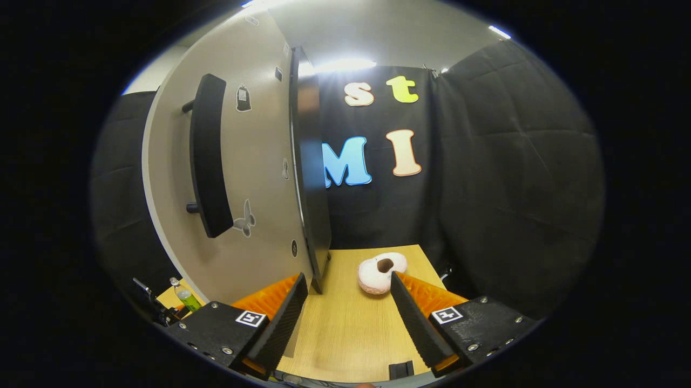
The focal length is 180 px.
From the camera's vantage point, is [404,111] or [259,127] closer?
[259,127]

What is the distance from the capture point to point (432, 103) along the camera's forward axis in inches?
33.29

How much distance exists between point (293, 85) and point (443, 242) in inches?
41.00

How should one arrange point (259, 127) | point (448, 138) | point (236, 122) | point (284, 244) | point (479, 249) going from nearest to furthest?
1. point (236, 122)
2. point (259, 127)
3. point (284, 244)
4. point (479, 249)
5. point (448, 138)

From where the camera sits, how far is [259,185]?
217mm

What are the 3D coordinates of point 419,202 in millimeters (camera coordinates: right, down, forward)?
(402, 26, 898)

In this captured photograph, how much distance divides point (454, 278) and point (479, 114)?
0.957 metres

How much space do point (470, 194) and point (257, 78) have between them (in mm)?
879

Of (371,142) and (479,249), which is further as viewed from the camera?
(371,142)

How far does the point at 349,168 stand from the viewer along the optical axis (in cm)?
91.9

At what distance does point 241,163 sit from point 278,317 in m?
0.182

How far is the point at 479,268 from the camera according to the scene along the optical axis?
522mm

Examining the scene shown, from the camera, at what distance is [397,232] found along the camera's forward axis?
928mm

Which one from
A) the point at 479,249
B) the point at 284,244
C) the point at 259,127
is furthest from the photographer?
the point at 479,249

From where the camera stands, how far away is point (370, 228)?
94.4 cm

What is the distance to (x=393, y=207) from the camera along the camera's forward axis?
3.010 ft

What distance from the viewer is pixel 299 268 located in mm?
334

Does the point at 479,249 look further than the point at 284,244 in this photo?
Yes

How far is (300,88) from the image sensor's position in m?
0.338

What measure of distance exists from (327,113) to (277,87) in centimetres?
73.8

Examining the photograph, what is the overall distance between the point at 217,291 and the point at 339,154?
899mm

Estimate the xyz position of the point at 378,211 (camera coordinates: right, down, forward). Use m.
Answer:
(0.175, 0.083, 0.928)

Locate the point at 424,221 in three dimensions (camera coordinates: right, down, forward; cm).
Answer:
(44.4, 14.9, 90.4)
